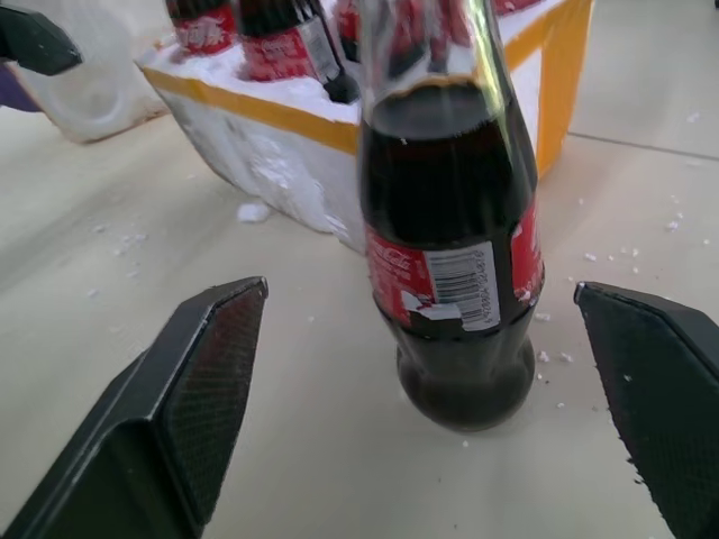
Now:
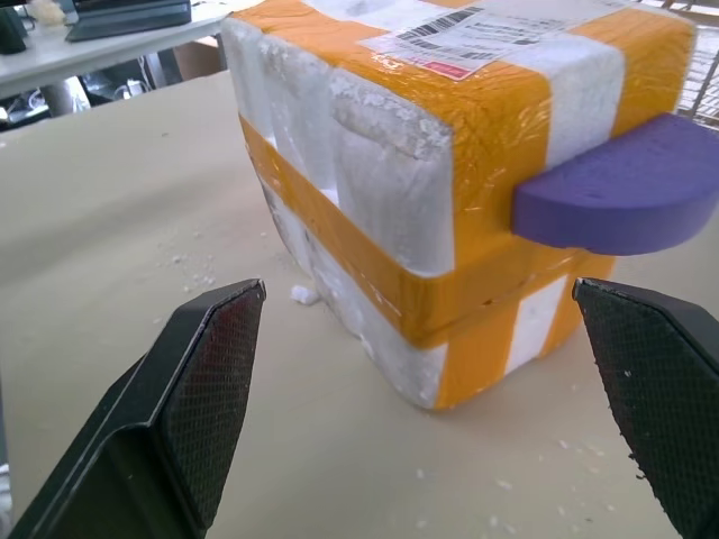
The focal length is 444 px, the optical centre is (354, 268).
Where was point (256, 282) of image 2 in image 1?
on the gripper
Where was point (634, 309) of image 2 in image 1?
on the gripper
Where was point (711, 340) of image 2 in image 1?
on the gripper
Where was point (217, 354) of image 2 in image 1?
on the gripper
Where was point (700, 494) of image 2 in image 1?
on the gripper
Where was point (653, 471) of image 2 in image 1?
on the gripper
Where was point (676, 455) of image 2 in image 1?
on the gripper
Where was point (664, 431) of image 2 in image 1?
on the gripper
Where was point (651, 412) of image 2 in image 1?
on the gripper
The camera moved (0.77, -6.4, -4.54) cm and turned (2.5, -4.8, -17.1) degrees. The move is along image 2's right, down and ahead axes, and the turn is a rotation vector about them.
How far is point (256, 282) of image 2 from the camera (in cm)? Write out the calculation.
Same point in image 1: it moves with the camera, so can't triangulate
Depth ≈ 10.0 cm
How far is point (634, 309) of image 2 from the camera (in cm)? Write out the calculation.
Same point in image 1: it moves with the camera, so can't triangulate
Depth ≈ 8.1 cm
